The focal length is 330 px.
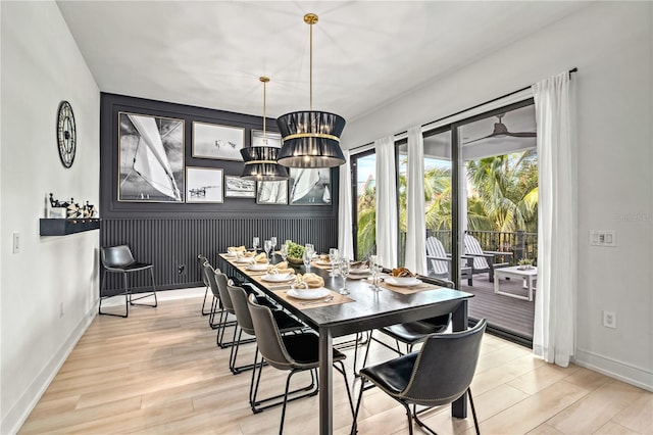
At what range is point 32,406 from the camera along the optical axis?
2094 millimetres

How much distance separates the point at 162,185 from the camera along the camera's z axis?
16.1ft

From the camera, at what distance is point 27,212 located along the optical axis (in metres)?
2.15

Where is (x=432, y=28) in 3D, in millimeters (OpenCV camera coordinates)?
(949, -1700, 2945)

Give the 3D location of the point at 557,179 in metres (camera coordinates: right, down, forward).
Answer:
(1.95, -0.32, 2.77)

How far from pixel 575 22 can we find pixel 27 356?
4.77 metres

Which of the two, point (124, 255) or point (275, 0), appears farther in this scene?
point (124, 255)

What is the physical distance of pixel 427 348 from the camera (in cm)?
133

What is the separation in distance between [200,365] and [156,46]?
303cm

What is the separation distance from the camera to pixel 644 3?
92.0 inches

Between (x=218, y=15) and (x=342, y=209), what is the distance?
378 centimetres

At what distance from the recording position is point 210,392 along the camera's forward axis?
7.50 ft

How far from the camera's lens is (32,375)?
216 cm

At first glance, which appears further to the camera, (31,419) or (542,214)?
(542,214)

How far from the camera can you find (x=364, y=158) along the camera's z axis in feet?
19.1

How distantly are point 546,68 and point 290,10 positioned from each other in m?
2.30

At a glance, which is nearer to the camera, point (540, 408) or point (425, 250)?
point (540, 408)

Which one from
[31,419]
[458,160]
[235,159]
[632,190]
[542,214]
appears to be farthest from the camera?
[235,159]

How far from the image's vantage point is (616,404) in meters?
2.12

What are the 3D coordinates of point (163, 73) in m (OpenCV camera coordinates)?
(-1.91, -1.70, 3.86)

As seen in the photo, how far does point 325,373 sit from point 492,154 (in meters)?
3.09

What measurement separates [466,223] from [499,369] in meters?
1.73

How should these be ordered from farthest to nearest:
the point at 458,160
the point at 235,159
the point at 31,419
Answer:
the point at 235,159 → the point at 458,160 → the point at 31,419
